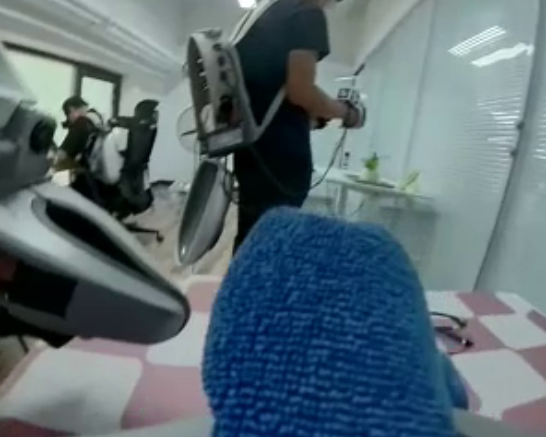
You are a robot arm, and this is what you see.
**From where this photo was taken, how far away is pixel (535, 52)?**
In camera coordinates, pixel (535, 52) has a depth of 68.1 centimeters.

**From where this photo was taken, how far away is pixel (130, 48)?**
In camera coordinates, pixel (130, 48) has a depth of 319.2 centimeters.

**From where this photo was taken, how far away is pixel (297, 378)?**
In camera coordinates, pixel (297, 378) has a depth of 5.7 centimeters.

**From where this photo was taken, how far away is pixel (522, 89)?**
In camera coordinates, pixel (522, 89) has a depth of 74.7 centimeters.

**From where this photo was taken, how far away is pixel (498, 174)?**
In camera coordinates, pixel (498, 174) has a depth of 85.8 centimeters.

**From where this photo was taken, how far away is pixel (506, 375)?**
In camera coordinates, pixel (506, 375) has a depth of 16.8 centimeters.

